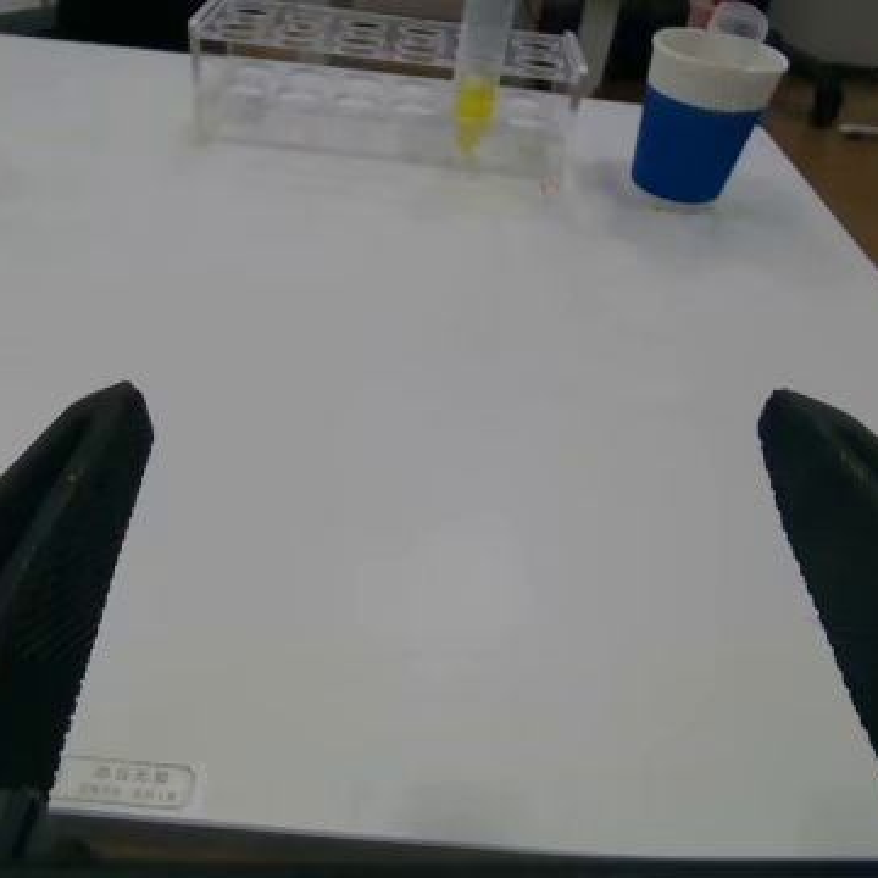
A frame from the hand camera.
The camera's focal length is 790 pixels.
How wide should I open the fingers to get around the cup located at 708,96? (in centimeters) 6.2 centimeters
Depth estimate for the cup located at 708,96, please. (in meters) 0.445 meters
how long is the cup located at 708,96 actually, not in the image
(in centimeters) 8.8 centimeters
